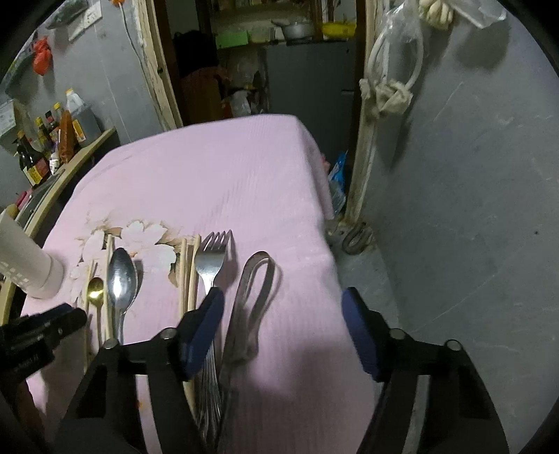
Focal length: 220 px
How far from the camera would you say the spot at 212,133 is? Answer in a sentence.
I'd say 0.326 m.
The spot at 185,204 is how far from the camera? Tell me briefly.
Roughly 0.221 m from the viewpoint.
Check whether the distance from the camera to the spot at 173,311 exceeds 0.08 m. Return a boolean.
True
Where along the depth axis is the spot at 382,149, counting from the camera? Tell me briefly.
Maybe 0.725 m.
